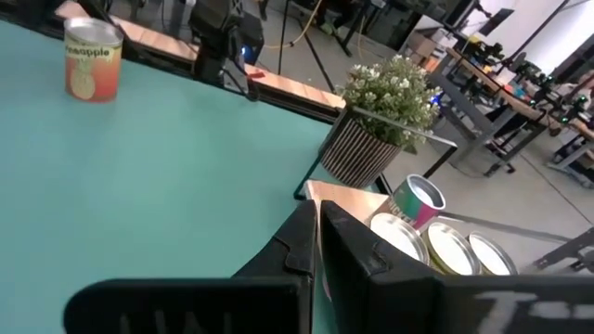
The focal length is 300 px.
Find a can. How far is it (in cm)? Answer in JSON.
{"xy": [93, 60], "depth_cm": 39.4}
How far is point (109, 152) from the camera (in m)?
0.387
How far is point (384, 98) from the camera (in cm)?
46.7
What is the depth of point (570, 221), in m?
3.056
